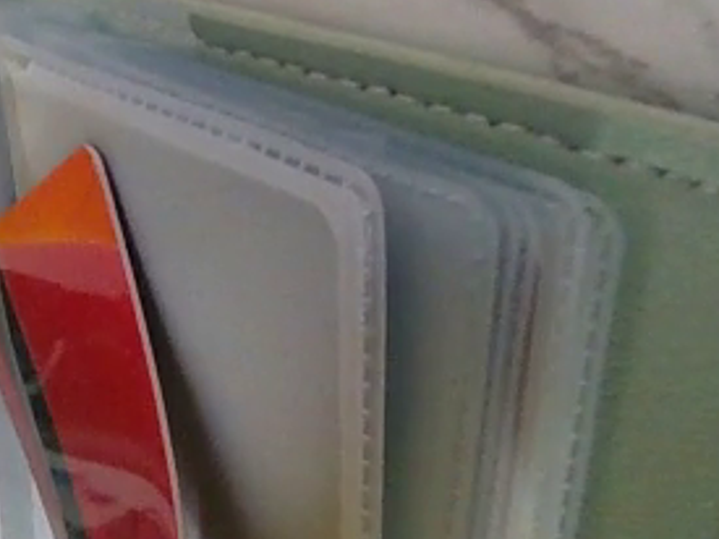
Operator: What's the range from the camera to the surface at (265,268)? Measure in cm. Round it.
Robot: About 8 centimetres.
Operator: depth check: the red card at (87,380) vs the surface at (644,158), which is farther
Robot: The red card at (87,380).
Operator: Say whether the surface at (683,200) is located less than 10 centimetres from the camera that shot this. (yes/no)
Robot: Yes.
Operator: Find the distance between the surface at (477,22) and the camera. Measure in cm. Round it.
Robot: About 8 centimetres.
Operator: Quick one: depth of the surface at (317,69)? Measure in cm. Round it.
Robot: About 9 centimetres.
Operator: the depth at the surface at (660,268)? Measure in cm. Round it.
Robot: About 7 centimetres.
